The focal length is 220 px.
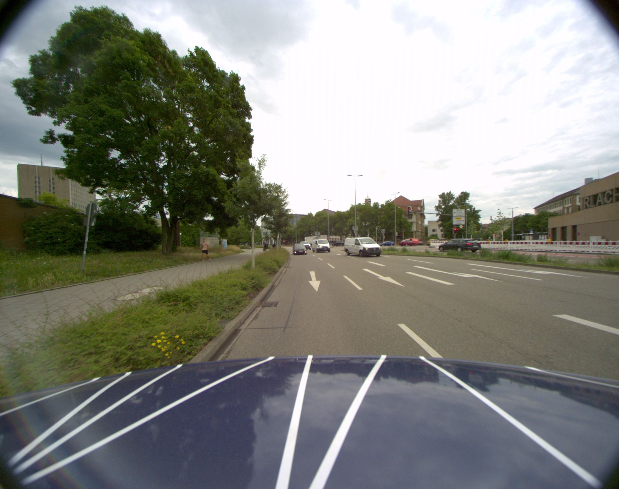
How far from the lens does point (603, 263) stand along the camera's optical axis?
919cm

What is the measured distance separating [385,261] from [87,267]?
56.6 ft

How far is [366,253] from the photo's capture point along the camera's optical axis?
2029 cm

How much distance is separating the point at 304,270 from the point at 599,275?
1216cm

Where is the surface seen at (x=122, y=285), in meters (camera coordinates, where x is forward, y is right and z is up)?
(8.11, -7.04, -1.45)

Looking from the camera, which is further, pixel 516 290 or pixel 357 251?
pixel 357 251

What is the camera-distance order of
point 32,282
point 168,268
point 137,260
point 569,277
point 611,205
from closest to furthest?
point 32,282
point 569,277
point 168,268
point 137,260
point 611,205

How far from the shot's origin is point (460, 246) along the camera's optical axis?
2231 cm

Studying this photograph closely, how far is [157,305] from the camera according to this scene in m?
4.21

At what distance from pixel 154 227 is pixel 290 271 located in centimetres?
2330

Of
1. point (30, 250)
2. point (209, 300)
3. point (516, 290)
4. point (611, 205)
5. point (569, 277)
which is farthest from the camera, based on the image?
point (611, 205)

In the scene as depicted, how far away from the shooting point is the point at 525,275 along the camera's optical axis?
8824 mm

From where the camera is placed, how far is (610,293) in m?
5.87

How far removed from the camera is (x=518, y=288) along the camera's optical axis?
6.76 metres

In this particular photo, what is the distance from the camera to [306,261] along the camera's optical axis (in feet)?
61.9

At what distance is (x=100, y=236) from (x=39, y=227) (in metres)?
4.92

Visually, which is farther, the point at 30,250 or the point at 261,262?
the point at 30,250

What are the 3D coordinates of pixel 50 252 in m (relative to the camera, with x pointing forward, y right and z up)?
(17.27, -20.65, -0.41)

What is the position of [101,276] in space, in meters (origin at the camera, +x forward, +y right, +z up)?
(9.18, -8.83, -1.24)

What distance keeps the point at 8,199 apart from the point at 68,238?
3.93m

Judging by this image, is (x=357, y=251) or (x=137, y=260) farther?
(x=357, y=251)

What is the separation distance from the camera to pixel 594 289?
6.36 metres

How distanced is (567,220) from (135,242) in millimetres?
55136
